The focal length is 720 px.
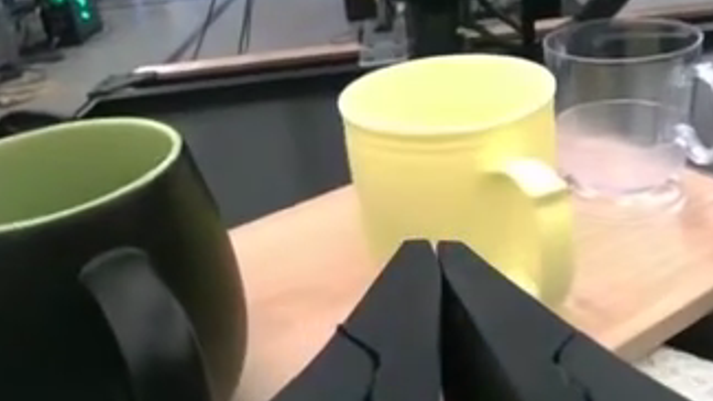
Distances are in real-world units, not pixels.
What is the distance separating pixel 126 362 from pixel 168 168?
6.6 cm

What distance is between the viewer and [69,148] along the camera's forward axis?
0.269 meters

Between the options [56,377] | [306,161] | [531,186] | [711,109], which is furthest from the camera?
[306,161]

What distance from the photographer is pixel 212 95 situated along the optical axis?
2.515 ft

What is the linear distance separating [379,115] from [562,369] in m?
0.248

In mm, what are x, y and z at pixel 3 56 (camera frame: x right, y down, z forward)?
(-2169, -889, 4355)

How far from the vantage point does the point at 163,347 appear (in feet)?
0.598

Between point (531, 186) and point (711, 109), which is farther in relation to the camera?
point (711, 109)

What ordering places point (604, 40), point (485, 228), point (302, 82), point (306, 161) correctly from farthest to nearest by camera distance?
point (302, 82), point (306, 161), point (604, 40), point (485, 228)

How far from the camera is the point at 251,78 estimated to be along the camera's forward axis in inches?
30.49

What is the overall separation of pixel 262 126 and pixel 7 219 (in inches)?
16.35

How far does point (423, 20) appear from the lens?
721 millimetres

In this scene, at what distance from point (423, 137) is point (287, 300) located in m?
0.117

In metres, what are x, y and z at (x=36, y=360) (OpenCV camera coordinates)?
(-0.088, 0.043, 0.199)

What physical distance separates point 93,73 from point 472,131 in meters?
3.950

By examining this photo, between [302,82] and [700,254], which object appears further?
[302,82]

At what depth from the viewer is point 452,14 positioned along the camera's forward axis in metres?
0.714

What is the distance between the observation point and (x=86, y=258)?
0.660ft

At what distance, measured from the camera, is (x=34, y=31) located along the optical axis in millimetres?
4811

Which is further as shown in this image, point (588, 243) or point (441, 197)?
point (588, 243)

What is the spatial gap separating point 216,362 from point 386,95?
0.136m

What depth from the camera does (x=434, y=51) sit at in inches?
28.99

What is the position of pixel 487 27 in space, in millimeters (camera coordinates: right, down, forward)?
(141, -186, 754)
